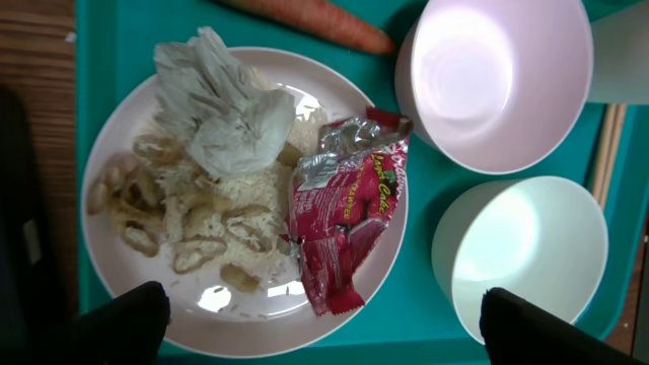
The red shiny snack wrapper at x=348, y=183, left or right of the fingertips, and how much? right by 0.5 inches
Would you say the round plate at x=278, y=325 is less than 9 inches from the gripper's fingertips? yes
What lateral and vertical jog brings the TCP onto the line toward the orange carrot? right by 0.8 inches, then up by 2.6 inches
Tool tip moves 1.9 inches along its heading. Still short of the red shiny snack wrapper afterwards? yes
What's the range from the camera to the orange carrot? about 7.6 inches
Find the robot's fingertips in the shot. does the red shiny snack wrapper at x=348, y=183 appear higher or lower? higher
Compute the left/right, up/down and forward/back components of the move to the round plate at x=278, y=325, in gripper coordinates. left by 1.2 inches, then down by 4.4 inches, then forward by 3.4 inches
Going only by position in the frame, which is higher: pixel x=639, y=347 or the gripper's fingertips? the gripper's fingertips
